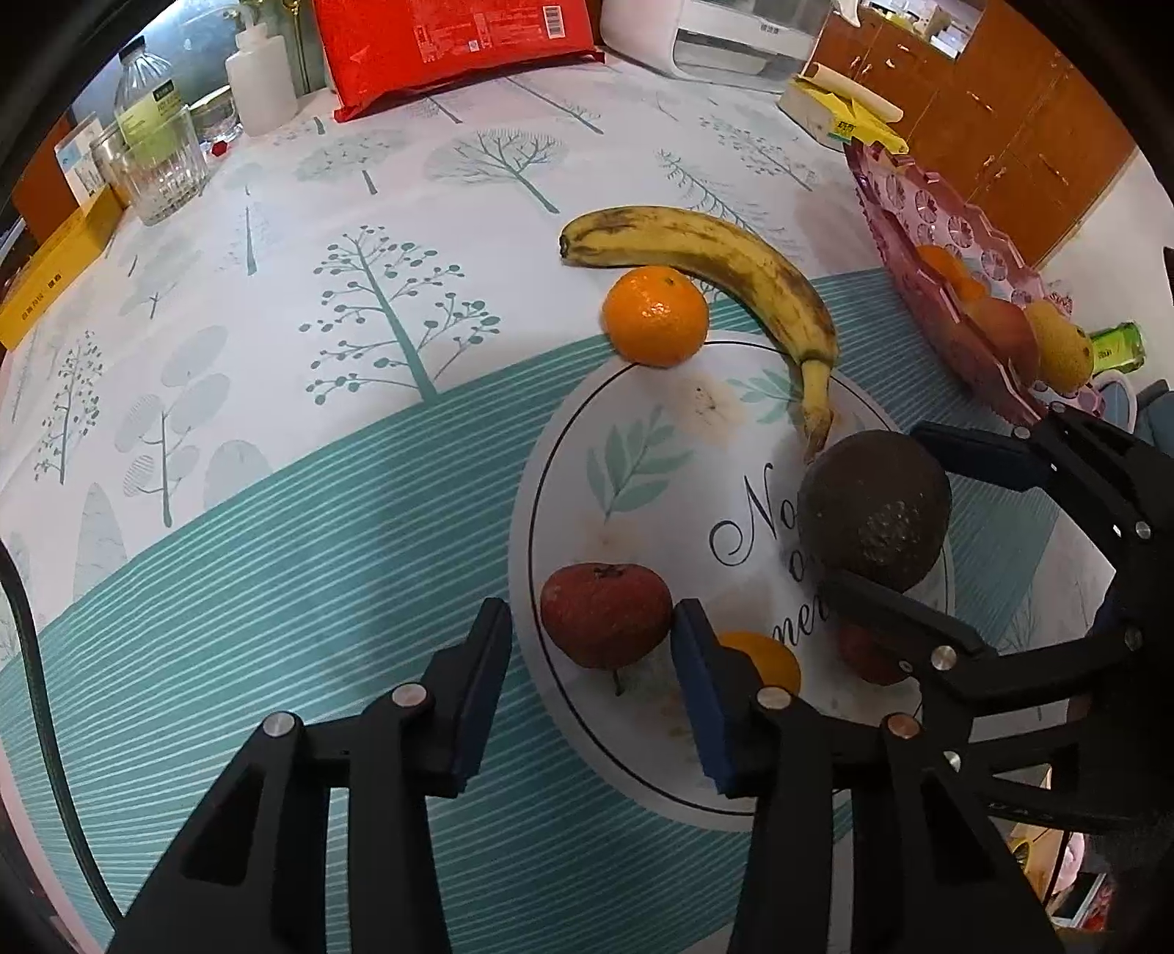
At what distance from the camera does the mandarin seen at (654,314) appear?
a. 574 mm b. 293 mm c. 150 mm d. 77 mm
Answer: c.
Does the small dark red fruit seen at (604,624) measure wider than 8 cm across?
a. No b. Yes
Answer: a.
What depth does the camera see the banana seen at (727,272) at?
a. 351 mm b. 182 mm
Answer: b.
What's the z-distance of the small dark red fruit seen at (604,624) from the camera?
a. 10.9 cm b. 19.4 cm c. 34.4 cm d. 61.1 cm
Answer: a.
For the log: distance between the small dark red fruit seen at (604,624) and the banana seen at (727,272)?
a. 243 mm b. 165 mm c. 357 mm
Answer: b.
